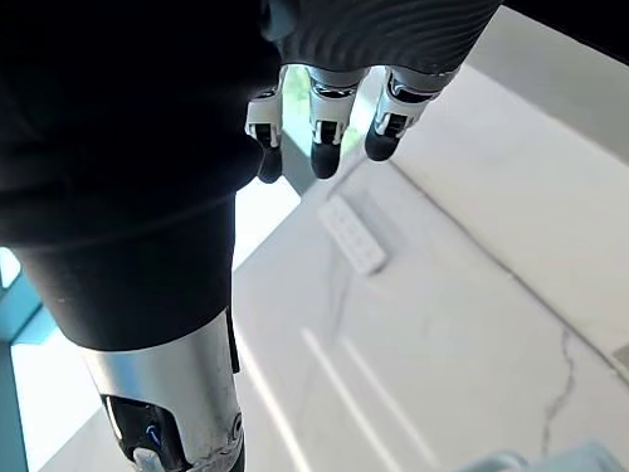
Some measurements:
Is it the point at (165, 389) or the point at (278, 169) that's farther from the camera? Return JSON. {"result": "point at (278, 169)"}
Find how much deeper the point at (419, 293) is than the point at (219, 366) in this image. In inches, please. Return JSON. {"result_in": 26.9}
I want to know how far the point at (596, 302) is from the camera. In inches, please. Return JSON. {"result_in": 16.7}
